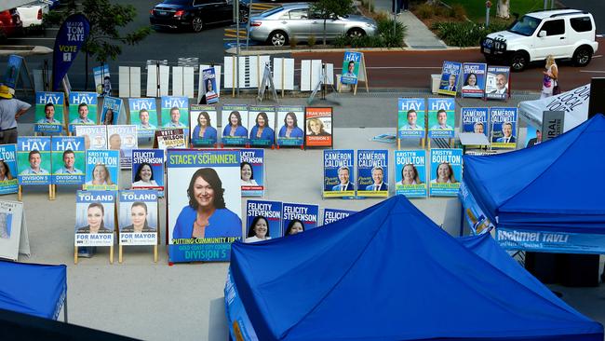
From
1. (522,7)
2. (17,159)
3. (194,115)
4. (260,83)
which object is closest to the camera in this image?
(17,159)

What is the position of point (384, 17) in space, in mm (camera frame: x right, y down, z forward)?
(3513, -6530, 36781)

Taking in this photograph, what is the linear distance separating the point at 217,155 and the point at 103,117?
7.41 m

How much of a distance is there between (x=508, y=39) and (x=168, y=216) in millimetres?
18347

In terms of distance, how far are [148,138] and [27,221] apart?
16.3 feet

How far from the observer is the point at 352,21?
108ft

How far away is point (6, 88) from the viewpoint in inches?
630

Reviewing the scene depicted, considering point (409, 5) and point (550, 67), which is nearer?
point (550, 67)

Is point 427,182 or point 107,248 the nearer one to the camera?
point 107,248

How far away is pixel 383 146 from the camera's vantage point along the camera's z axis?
18.5m

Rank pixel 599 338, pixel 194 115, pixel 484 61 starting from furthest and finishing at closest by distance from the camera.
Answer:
1. pixel 484 61
2. pixel 194 115
3. pixel 599 338

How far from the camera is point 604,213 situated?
941 centimetres

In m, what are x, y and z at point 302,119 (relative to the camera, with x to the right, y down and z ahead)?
(-0.01, -1.06, 17.97)

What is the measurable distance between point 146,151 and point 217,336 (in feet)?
21.0

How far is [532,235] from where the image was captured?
9570 millimetres

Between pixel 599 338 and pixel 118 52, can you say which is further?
pixel 118 52

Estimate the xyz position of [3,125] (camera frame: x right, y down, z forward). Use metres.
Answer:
(-5.45, -0.82, 15.70)

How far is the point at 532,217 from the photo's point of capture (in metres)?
9.48

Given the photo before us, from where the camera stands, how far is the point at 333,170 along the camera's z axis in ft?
48.8

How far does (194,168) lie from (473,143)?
6.66 meters

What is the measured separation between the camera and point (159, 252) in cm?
1260

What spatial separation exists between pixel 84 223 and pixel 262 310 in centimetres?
599

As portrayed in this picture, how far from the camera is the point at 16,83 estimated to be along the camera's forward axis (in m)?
23.1
